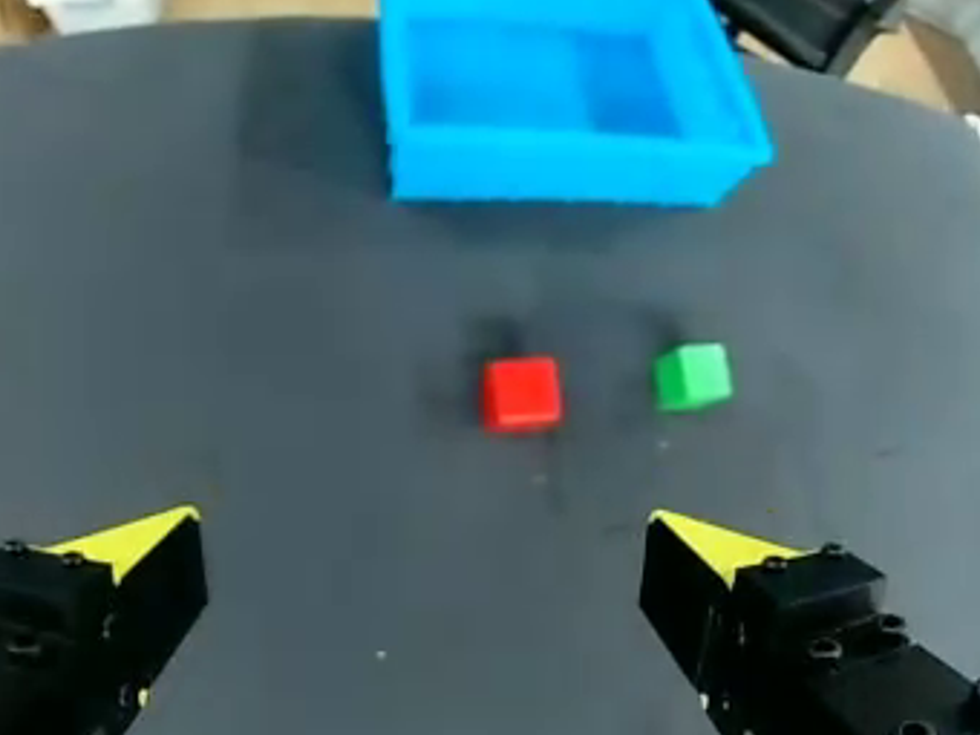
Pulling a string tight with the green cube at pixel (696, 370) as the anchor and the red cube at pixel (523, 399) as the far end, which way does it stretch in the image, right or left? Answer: Left.
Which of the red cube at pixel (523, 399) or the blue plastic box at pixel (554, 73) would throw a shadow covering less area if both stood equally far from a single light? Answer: The red cube.
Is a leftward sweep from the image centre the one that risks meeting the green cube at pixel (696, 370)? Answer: No.
